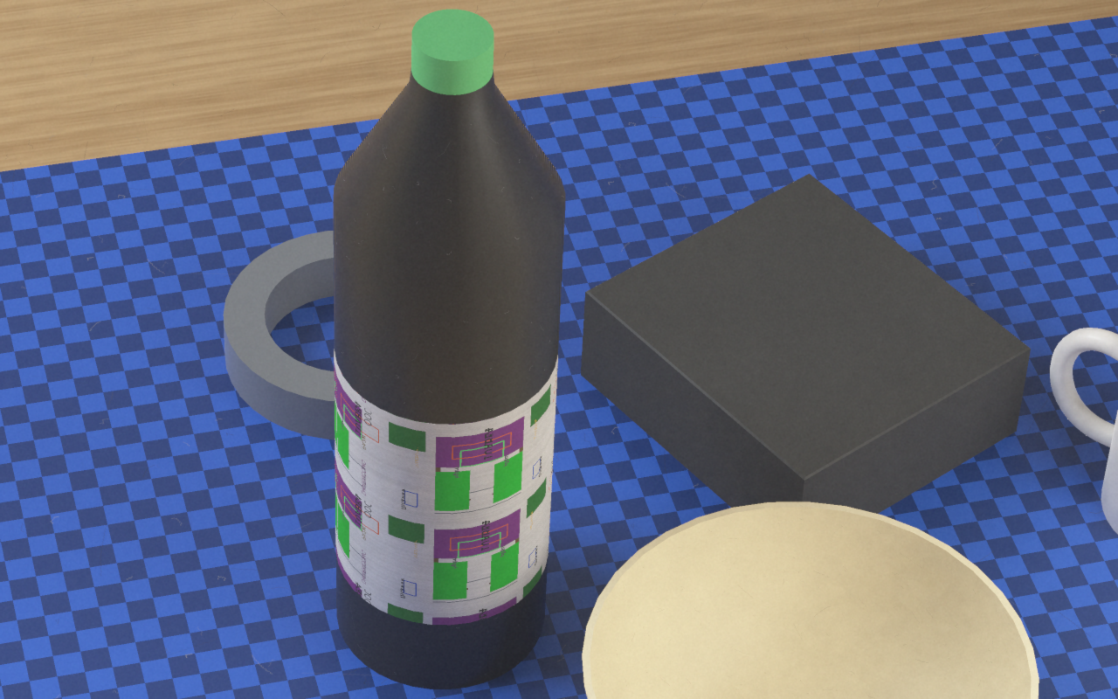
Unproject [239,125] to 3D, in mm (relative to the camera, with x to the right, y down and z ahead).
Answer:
(-239, -168, 2739)

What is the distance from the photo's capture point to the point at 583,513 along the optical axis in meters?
1.585

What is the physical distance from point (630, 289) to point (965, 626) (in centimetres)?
23.2

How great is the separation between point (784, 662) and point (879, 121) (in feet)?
1.210

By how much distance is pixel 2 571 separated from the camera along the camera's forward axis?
1548mm

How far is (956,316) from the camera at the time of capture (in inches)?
63.26

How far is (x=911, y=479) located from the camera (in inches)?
62.68

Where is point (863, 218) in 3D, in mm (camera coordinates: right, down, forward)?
(138, -59, 1652)

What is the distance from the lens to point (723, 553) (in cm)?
149.9

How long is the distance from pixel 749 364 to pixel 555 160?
0.216 m

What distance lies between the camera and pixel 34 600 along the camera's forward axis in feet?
5.042

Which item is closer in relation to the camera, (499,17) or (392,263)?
(392,263)

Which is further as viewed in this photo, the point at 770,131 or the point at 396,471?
the point at 770,131

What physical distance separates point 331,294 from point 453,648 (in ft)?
0.802

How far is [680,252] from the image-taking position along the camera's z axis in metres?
1.630

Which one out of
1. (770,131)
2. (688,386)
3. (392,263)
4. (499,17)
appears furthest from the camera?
(499,17)

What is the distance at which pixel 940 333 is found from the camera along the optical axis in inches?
62.94
